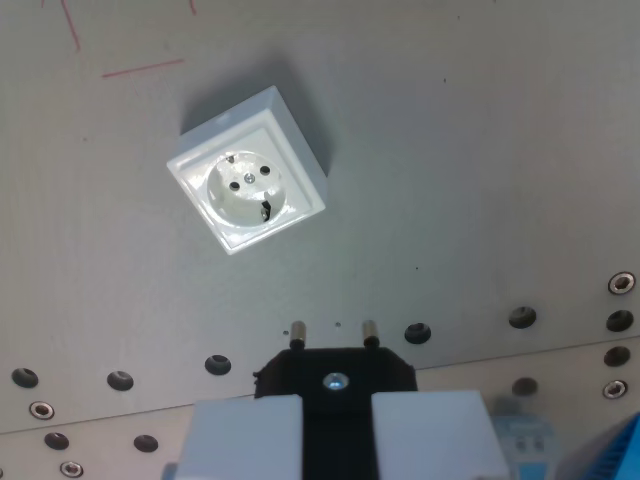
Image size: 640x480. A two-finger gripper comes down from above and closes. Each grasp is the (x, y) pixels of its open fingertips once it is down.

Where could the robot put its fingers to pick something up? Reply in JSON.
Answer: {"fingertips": [[186, 201], [319, 133]]}

